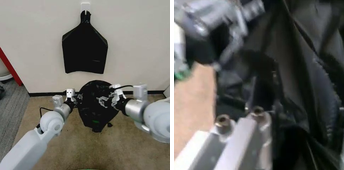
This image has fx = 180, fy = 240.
For the log: distance between the spot at (196, 89) and the spot at (206, 115)? (in centimeters) Leave out the unit. 10.4
Based on this photo, what's the distance between the spot at (180, 125) and the spot at (174, 149)? (in centimeters) Leave out the unit. 6.6
Give me the range from the camera to the spot at (184, 135). (in centimeters) Leave out the unit. 66.8
Find the depth of the spot at (196, 89). (in centimeters) Leave out the unit. 71.6
Quick one: depth of the spot at (189, 100)? (in centimeters) Leave out the unit. 71.2
From the spot at (198, 116), how far is the spot at (189, 100)? (in centimeters) Leave out the unit. 7.7
distance from camera to the spot at (206, 115)? (in centimeters) Leave out the unit. 66.2
